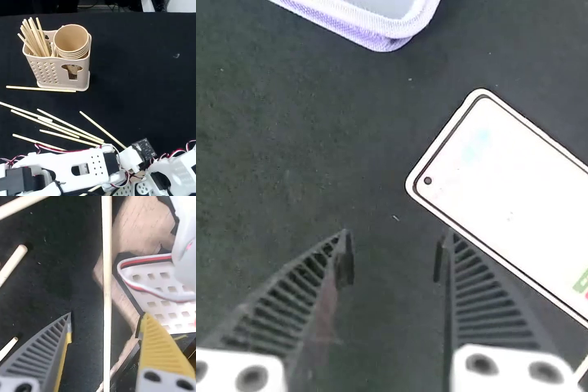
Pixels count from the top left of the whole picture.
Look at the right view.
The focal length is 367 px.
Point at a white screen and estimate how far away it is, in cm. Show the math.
Location: (527, 212)
Opposite edges: (505, 267), (583, 164)
Size in the image = sqrt((583 - 505)^2 + (267 - 164)^2) = 129 px
Real size ≈ 7.9 cm
Distance = focal length * real size / size in the image = 367 * 7.9 / 129 = 22.5 cm
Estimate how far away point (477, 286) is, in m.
0.103
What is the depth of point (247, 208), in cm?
23.0
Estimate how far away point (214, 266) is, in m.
0.232
